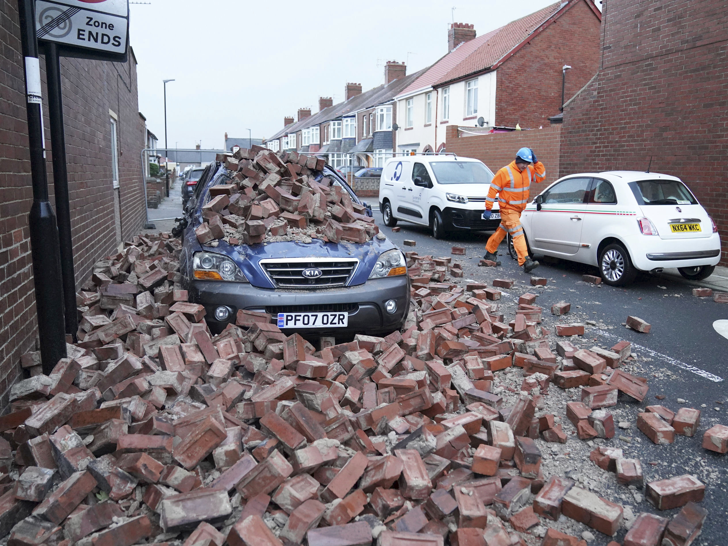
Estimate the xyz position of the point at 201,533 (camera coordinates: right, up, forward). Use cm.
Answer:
(-66, -107, 240)

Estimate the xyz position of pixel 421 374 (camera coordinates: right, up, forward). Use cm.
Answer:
(40, -71, 404)

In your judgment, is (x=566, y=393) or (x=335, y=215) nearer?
(x=566, y=393)

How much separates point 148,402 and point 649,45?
12133mm

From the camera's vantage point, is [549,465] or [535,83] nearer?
[549,465]

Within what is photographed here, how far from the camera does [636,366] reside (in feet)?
16.3

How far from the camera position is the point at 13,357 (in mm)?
3670

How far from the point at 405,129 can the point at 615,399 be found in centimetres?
3698

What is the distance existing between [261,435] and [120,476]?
2.35 feet

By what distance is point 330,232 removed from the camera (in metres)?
5.23

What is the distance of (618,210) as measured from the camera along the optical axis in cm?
841

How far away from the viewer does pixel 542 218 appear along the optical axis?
9987mm

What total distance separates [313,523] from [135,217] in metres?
13.4

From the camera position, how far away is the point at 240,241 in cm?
504

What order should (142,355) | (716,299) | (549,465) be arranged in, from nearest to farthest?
(549,465)
(142,355)
(716,299)

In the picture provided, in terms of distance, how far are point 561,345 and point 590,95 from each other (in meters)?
10.1

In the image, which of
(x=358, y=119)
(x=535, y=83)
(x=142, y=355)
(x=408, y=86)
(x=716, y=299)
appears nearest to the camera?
(x=142, y=355)

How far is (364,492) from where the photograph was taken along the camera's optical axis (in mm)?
2810

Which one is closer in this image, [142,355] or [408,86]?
[142,355]

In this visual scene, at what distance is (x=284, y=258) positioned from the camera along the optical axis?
4.78m

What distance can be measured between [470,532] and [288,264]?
276 cm

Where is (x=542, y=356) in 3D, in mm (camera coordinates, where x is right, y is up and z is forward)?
(1476, -689, 4750)

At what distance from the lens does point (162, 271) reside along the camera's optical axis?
5.82 metres
